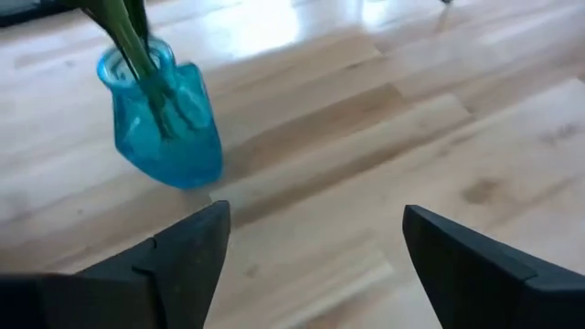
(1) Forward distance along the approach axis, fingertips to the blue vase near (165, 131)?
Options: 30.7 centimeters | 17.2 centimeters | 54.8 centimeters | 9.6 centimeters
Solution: 9.6 centimeters
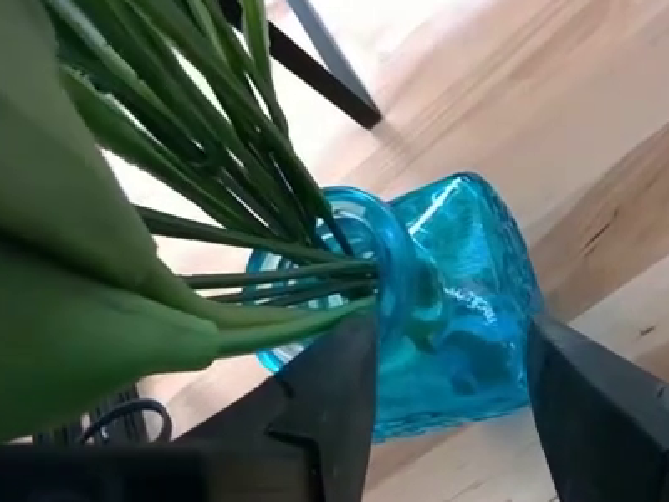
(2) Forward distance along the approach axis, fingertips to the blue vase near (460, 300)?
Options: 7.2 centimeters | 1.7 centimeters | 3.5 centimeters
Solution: 3.5 centimeters
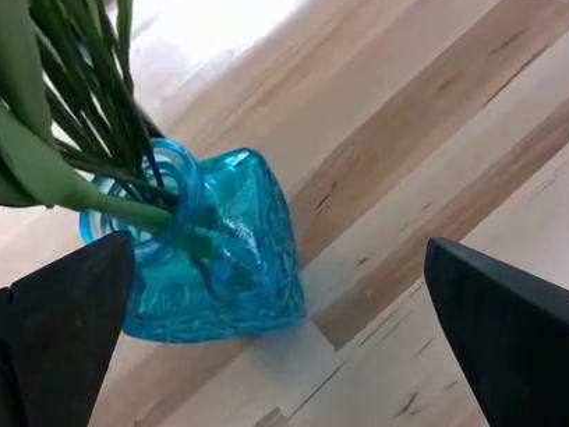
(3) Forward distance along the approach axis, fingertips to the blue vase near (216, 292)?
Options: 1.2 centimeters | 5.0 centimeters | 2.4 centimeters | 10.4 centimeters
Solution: 5.0 centimeters
